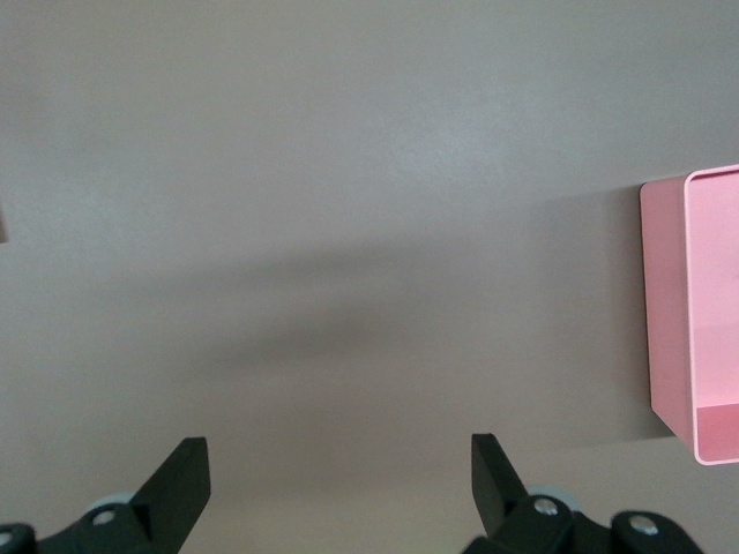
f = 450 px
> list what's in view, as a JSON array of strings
["open container", "two gripper fingers", "plain grey surface"]
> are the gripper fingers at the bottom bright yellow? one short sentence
No, the gripper fingers are black.
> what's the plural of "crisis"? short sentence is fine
The plural of "crisis" is "crises".
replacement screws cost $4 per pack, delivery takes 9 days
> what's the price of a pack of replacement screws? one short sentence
A pack of replacement screws costs $4.
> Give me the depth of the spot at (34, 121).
Around 56.2 cm.
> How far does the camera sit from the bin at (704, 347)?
Around 56.6 cm.
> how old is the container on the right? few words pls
Can't tell from a photo.
